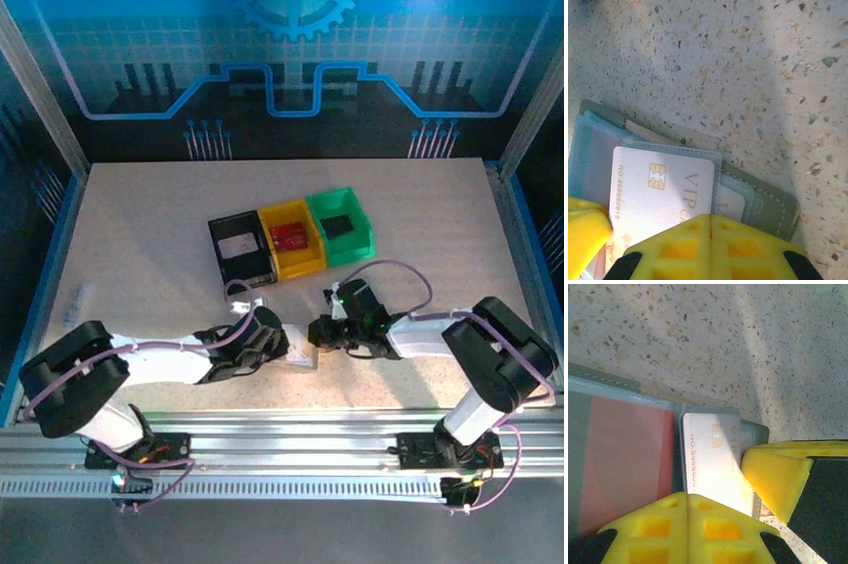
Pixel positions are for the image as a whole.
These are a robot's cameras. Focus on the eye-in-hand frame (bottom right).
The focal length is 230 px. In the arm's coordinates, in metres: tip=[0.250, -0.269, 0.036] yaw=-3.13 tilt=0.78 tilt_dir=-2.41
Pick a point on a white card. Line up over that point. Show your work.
White card: at (711, 459)
Spot straight below the gripper: (657, 492)
Gap right in the image ≈ 0.023 m
Gap up in the image ≈ 0.017 m
Image right, in the arm's axes = (cos(yaw), sin(yaw)) = (cos(-3.13), sin(-3.13)) = (-1.000, -0.012)
Image up, in the arm's axes = (-sin(yaw), cos(yaw)) = (0.012, -1.000)
Move = gap right × image right + gap up × image up = 0.023 × (-1.000, -0.012) + 0.017 × (0.012, -1.000) = (-0.023, -0.017) m
Target = tip + move = (0.250, -0.269) + (-0.023, -0.017) = (0.227, -0.286) m
Length of the move = √((-0.023)² + (-0.017)²) = 0.029 m
Already lined up (within 0.02 m)? 0.029 ≥ 0.02, so no
